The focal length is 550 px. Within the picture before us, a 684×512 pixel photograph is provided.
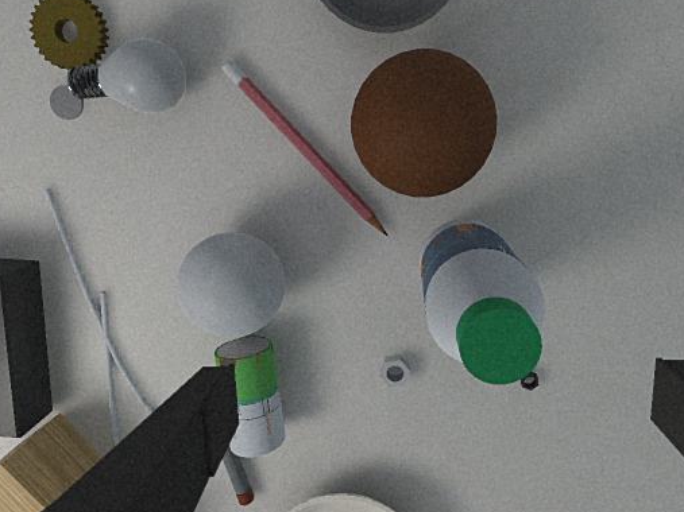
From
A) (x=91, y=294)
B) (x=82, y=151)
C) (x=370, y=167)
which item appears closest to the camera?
(x=370, y=167)

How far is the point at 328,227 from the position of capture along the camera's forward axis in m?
0.32

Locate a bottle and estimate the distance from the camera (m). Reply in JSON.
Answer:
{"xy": [482, 302], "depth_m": 0.206}

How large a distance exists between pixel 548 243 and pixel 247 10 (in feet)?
0.68

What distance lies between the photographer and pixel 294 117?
0.30 meters

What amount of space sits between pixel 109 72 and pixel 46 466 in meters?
0.23

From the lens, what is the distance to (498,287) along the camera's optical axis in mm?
215

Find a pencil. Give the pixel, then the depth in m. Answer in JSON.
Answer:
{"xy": [301, 144], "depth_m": 0.302}

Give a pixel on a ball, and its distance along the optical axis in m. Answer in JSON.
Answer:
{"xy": [424, 123], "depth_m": 0.231}

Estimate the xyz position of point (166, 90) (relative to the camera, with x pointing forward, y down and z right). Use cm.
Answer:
(28.0, -8.3, -8.7)

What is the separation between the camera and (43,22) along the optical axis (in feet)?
0.98

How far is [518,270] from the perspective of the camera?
0.23 metres

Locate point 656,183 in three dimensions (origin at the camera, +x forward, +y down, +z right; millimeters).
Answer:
(293, -40, 173)

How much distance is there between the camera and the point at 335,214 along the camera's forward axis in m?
0.32

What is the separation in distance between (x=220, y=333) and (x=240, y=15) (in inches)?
6.62

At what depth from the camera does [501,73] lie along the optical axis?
288 millimetres

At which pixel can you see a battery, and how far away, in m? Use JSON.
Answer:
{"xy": [254, 395], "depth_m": 0.315}

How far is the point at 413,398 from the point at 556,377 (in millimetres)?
87

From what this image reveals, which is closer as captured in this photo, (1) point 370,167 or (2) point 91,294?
(1) point 370,167

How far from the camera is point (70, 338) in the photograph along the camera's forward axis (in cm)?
35.3

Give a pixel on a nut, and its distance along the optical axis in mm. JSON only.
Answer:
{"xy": [395, 379], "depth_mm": 332}
